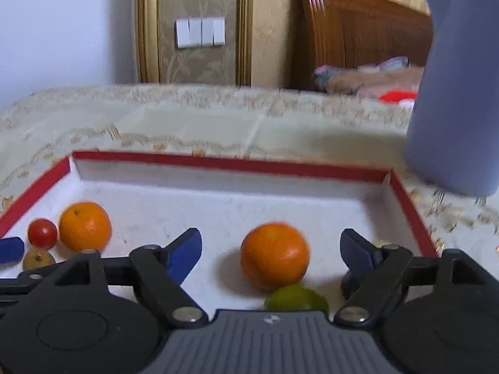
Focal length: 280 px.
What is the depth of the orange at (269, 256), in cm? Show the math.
Real span ~ 4.2 cm
Endpoints: (241, 266), (307, 244)
Span in the image = sqrt((307 - 241)**2 + (266 - 244)**2) = 70 px
Distance from the camera = focal length * real span / span in the image = 280 * 4.2 / 70 = 16.8 cm
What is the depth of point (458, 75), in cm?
24.3
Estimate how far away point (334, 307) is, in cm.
15.6
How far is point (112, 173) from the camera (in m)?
0.248
